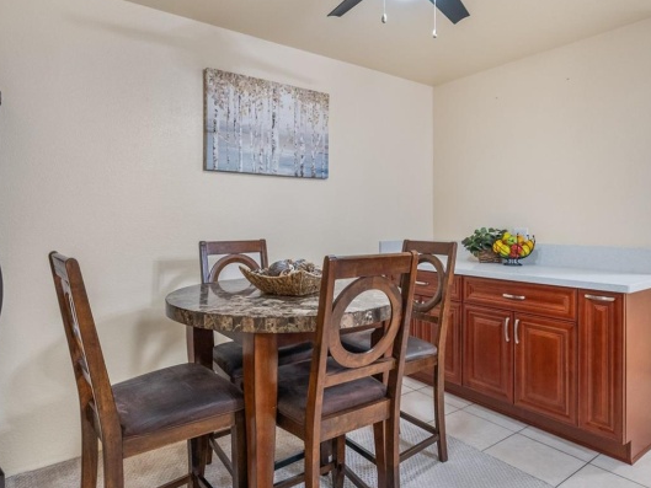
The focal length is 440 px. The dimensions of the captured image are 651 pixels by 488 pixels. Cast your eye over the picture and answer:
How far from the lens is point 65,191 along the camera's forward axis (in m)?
2.29

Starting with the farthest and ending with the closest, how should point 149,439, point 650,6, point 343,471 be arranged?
point 650,6
point 343,471
point 149,439

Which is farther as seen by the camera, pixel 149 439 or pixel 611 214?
pixel 611 214

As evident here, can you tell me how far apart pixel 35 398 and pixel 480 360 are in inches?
98.5

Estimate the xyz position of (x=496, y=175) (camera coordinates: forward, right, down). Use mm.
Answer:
(3459, 1359, -549)

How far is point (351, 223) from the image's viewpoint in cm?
344

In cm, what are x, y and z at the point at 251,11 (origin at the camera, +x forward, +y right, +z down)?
(254, -42, -135)

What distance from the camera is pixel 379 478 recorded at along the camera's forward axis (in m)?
1.70

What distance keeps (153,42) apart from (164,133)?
0.52m

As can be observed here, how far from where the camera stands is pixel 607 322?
222 cm

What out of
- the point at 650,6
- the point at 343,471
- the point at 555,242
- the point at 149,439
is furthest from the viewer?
the point at 555,242

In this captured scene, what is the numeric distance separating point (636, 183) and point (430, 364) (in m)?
1.77

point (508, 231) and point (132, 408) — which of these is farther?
point (508, 231)

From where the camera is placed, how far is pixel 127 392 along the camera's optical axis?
1560 millimetres

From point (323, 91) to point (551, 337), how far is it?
7.29 ft

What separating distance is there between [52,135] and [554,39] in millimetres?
3093

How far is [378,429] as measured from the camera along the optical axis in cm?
163

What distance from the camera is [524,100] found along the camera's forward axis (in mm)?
3232

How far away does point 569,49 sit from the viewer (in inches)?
116

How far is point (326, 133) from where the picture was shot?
10.6 feet

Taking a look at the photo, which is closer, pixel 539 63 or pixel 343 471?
pixel 343 471

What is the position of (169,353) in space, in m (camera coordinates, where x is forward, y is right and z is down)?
(2.64, -0.92, 0.64)

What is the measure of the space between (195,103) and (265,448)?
202 centimetres
